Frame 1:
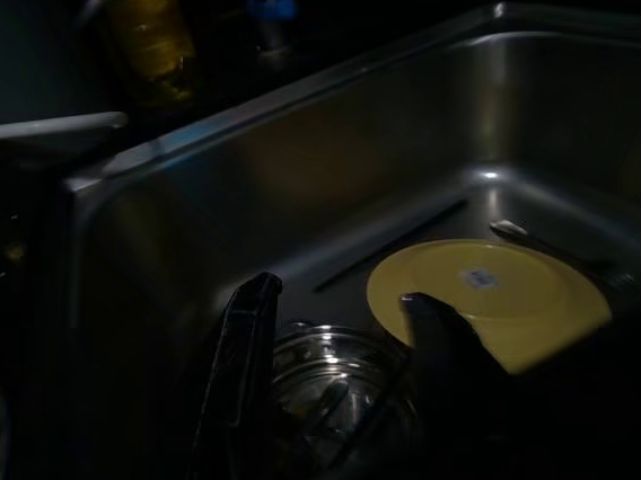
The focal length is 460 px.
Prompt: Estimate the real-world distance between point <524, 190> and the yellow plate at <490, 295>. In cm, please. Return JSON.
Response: {"answer_cm": 17.6}

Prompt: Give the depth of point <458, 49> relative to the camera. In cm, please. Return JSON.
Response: {"answer_cm": 47.8}

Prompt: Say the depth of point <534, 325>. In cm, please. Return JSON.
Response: {"answer_cm": 37.3}

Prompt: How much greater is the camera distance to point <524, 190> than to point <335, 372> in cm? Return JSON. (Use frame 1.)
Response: {"answer_cm": 12.0}

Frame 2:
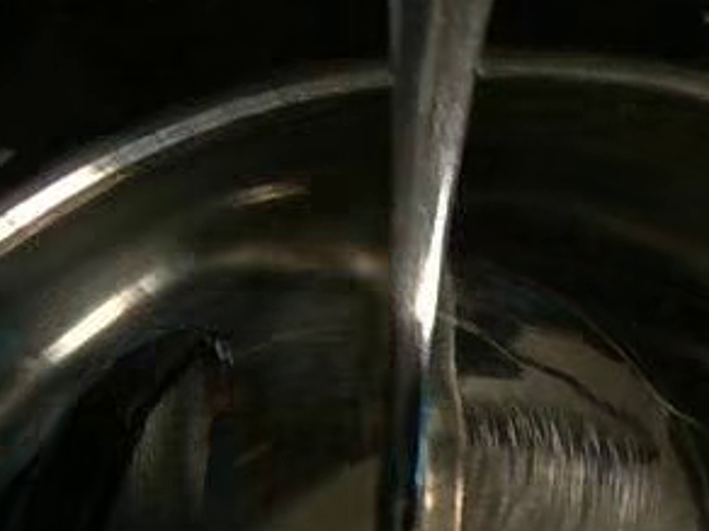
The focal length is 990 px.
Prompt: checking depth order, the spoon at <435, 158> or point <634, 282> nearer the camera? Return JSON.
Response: {"answer": "spoon at <435, 158>"}

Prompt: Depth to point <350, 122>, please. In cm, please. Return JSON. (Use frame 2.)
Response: {"answer_cm": 14.2}

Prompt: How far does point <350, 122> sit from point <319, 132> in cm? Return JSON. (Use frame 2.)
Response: {"answer_cm": 0.5}

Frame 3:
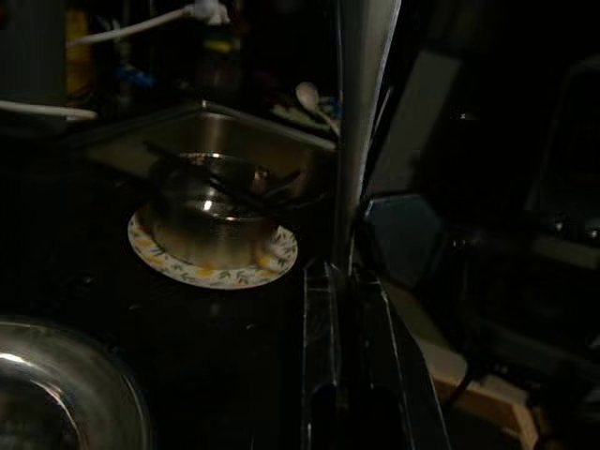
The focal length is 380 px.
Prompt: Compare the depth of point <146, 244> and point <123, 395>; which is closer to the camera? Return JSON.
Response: {"answer": "point <123, 395>"}

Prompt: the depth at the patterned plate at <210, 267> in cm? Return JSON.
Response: {"answer_cm": 39.1}

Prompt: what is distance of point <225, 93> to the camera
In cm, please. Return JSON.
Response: {"answer_cm": 103.8}

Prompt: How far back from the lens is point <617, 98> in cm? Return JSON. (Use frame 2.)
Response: {"answer_cm": 12.2}

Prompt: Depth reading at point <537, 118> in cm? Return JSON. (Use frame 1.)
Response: {"answer_cm": 48.3}

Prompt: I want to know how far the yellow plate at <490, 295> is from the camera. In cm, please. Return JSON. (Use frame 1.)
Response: {"answer_cm": 40.7}

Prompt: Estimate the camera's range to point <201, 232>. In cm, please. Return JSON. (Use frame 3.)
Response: {"answer_cm": 36.8}

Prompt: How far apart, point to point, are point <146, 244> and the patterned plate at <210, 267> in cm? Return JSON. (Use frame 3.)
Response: {"answer_cm": 7.1}

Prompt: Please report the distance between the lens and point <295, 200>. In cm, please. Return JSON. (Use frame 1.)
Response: {"answer_cm": 49.2}

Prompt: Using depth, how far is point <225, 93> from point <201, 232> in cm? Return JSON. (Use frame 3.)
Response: {"answer_cm": 77.2}

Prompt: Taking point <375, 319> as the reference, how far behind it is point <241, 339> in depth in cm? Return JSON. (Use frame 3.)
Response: {"answer_cm": 24.3}

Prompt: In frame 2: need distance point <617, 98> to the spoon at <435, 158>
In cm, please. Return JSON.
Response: {"answer_cm": 3.3}

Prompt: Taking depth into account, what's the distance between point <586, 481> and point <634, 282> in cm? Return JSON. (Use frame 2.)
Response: {"answer_cm": 3.0}

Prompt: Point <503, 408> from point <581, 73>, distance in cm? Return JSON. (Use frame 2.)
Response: {"answer_cm": 4.8}

